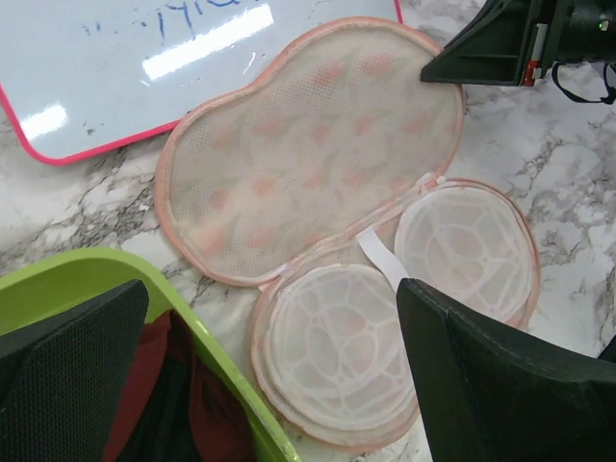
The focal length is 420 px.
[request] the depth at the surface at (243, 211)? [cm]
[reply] 41.0 cm.
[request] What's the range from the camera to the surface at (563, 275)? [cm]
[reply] 48.5 cm.
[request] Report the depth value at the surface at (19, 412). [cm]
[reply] 7.6 cm.
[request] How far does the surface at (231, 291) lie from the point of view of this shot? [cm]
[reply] 38.3 cm.
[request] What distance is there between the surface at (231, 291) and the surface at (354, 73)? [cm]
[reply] 24.0 cm.
